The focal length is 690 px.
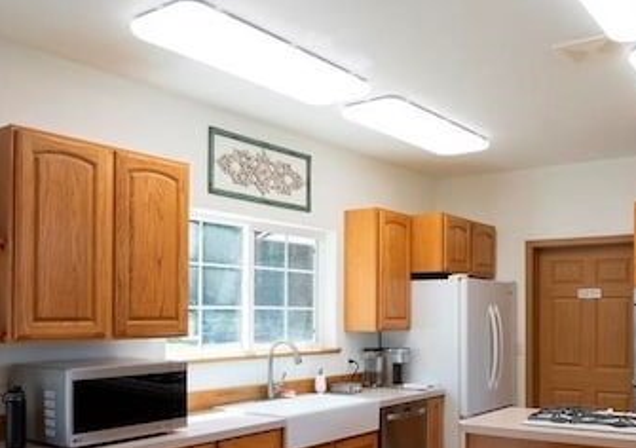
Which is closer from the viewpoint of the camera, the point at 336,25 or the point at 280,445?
the point at 336,25

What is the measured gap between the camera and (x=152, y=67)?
353cm

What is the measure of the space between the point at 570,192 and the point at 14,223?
4.13 metres

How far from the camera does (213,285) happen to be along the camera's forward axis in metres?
4.20

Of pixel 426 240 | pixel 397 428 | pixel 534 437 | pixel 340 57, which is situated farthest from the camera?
pixel 426 240

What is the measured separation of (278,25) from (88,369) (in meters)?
1.62

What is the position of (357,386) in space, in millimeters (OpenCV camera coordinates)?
(287, 1160, 4778)

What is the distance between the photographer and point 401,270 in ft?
16.7

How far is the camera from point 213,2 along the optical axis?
2.76m

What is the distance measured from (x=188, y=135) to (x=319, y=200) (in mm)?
1191

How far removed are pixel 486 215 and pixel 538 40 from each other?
2889 mm

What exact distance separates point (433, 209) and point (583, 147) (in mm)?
1540

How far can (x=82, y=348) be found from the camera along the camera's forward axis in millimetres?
3338

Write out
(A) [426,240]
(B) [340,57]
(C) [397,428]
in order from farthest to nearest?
(A) [426,240], (C) [397,428], (B) [340,57]

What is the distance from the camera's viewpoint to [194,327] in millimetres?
4021

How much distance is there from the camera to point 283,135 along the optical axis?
462 cm

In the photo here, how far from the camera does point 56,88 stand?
11.1 ft

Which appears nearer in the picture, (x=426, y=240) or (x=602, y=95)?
(x=602, y=95)

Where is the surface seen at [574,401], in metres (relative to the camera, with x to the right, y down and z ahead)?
(2.04, 1.41, 5.22)

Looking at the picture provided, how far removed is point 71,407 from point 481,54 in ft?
7.72

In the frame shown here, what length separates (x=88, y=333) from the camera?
9.87 ft

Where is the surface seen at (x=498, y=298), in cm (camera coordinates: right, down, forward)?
(141, 59, 525)
